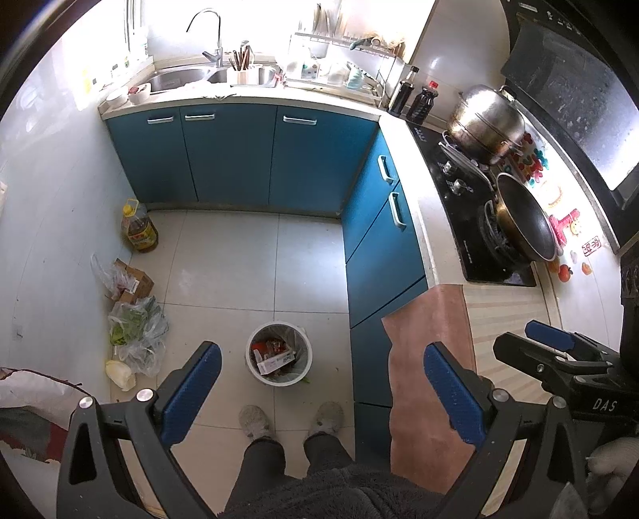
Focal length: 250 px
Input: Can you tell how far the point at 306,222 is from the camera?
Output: 144.9 cm
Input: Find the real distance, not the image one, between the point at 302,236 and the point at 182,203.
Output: 75.8 cm
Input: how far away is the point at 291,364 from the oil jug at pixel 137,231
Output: 102.5 cm
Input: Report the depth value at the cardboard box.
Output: 93.2 cm
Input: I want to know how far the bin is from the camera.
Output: 95.9 cm
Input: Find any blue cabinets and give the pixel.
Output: 383,255
